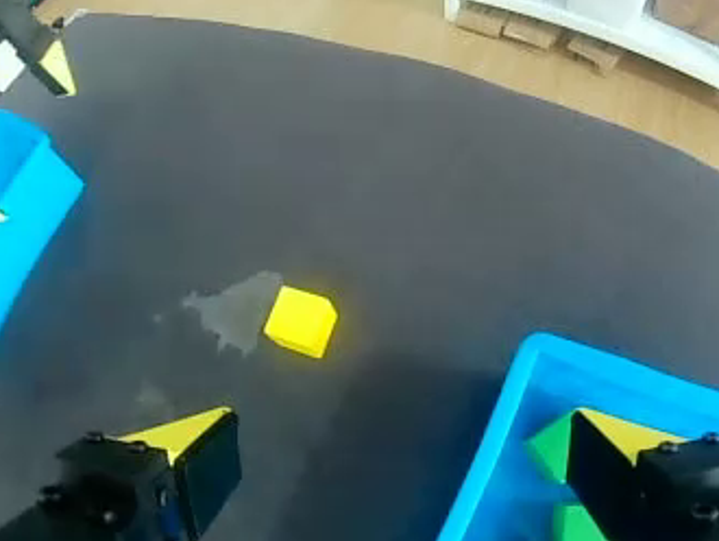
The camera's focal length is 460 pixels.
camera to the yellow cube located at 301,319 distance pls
Around 252 mm
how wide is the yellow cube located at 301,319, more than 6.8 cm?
No
